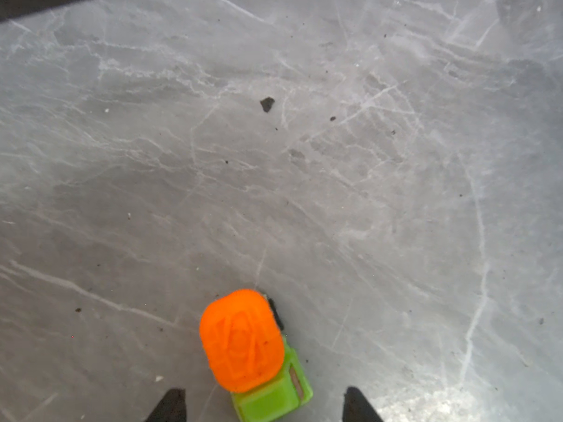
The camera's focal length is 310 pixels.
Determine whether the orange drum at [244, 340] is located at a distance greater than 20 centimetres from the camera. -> no
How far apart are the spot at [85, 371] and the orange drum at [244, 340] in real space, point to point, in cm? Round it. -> About 8 centimetres.
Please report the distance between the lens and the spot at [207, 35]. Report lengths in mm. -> About 163 millimetres from the camera.
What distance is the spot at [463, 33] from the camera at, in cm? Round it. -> Looks like 16 centimetres.
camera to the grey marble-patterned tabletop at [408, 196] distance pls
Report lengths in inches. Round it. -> Looks like 6 inches.
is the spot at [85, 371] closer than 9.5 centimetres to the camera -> no
